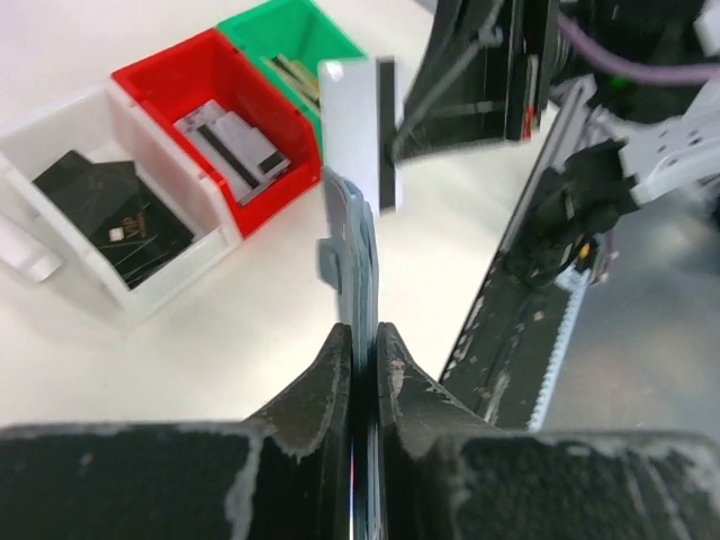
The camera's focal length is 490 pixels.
<question>length the white bin at [95, 123] please
A rough figure will do. Reply in plain English.</question>
<answer>The estimate for the length of the white bin at [95, 123] is 19 cm.</answer>
<question>To grasp the white bin at [95, 123], what opening width is needed? A rough figure will do. Reply in plain English.</question>
<answer>For the white bin at [95, 123], the width is 12 cm.</answer>
<question>Camera-wise, the white bin at [95, 123] or the green bin at [286, 28], which is closer? Reply in plain English.</question>
<answer>Of the two, the white bin at [95, 123] and the green bin at [286, 28], the one nearest the camera is the white bin.</answer>
